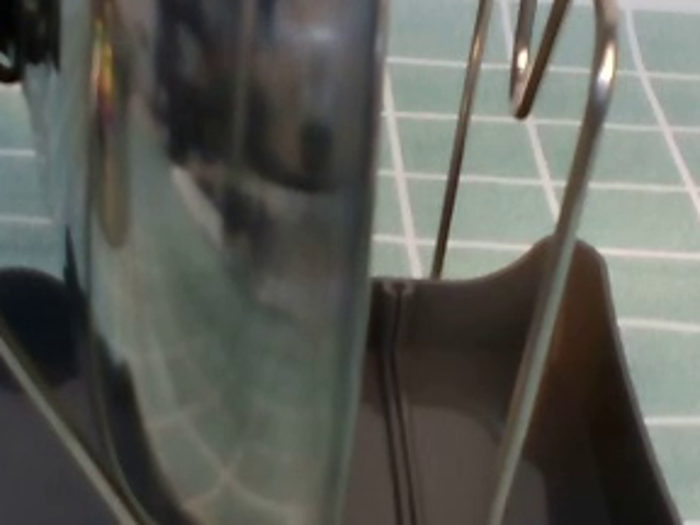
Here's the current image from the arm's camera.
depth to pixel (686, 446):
0.40 m.
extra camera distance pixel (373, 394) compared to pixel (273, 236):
0.21 m.
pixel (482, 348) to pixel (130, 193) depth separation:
0.22 m.
